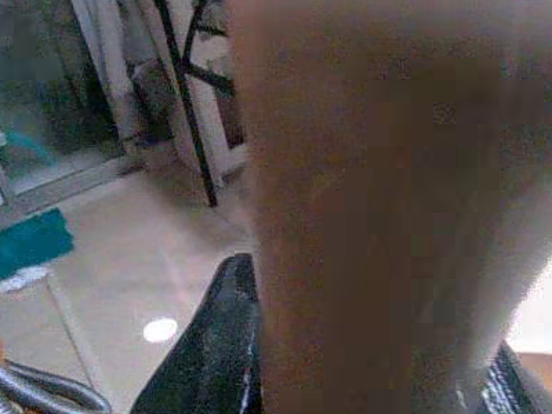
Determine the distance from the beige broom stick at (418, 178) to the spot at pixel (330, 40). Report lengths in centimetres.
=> 1.4 cm
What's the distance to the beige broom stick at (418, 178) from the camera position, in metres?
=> 0.050 m
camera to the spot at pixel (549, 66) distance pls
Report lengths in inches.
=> 1.8 in
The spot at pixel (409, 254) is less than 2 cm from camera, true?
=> No
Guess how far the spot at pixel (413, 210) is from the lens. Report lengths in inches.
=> 2.0 in
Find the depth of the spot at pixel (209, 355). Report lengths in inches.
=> 2.5 in
